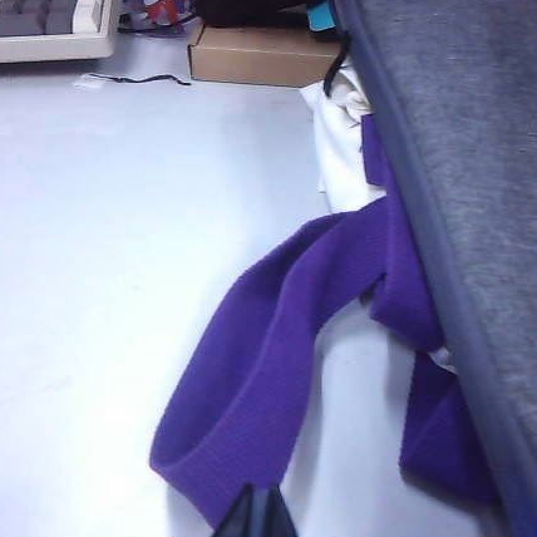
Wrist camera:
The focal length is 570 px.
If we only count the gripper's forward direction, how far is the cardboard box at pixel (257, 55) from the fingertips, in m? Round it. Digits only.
0.41

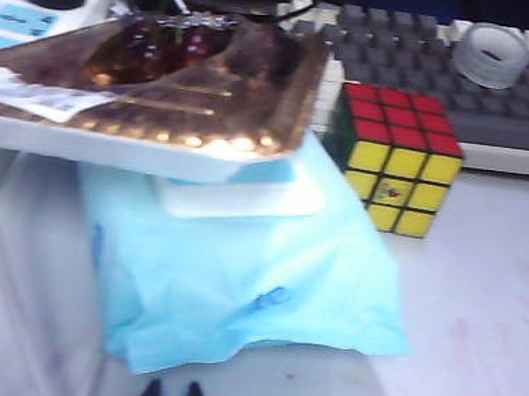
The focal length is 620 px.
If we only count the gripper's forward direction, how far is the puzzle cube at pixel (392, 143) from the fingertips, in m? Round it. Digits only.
0.20

